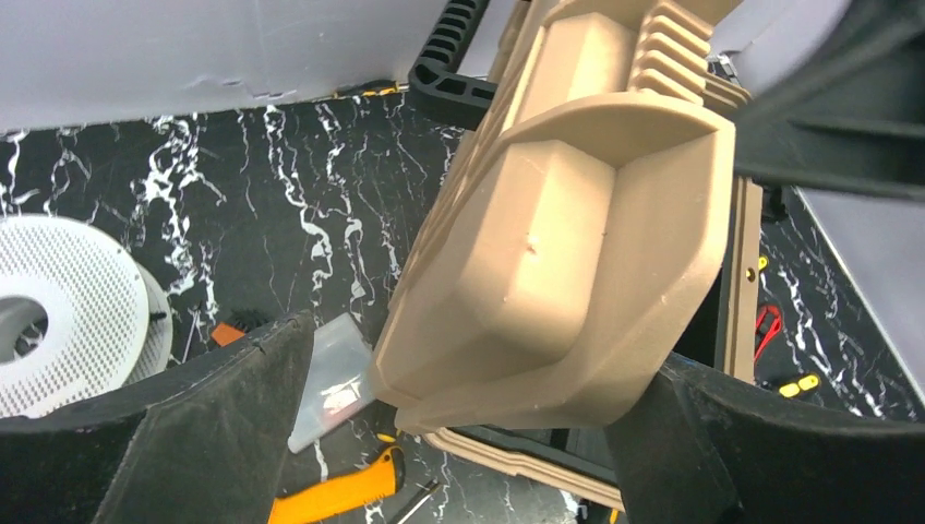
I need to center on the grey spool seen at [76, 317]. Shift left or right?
Left.
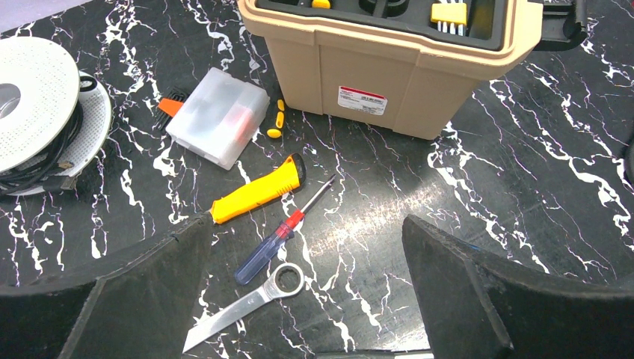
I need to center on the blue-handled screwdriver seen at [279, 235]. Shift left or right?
Left.
